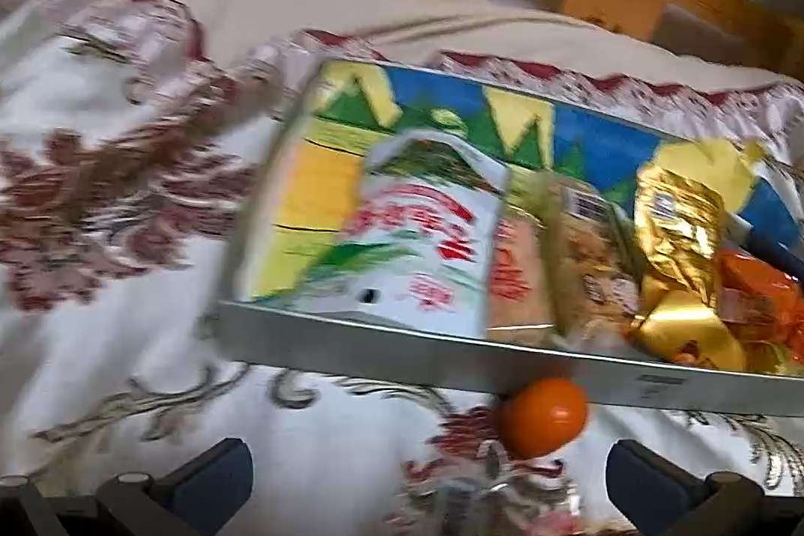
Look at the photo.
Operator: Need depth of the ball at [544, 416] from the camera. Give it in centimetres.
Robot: approx. 20.2 centimetres
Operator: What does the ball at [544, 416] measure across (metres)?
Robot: approx. 0.036 metres
